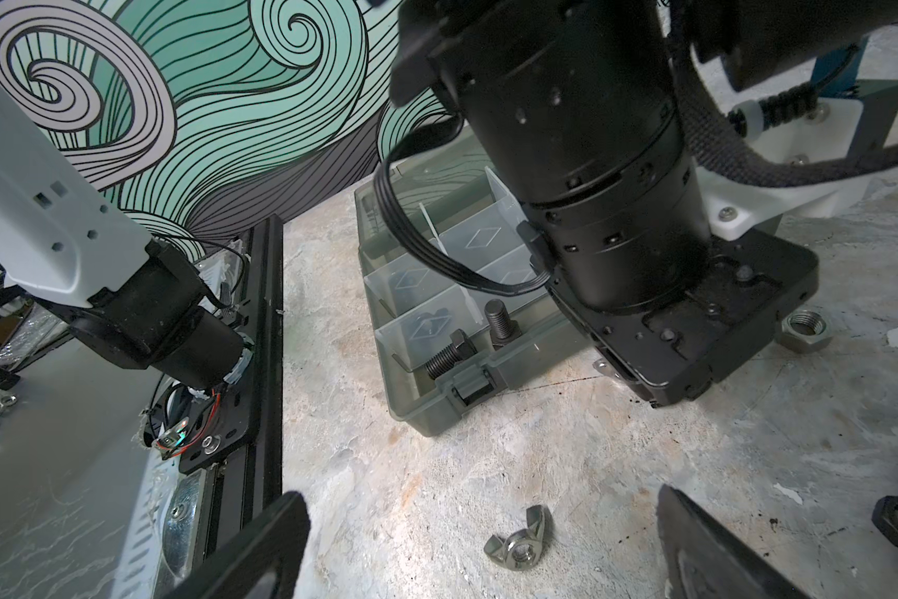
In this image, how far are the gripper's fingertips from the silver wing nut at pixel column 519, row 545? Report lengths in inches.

4.8 in

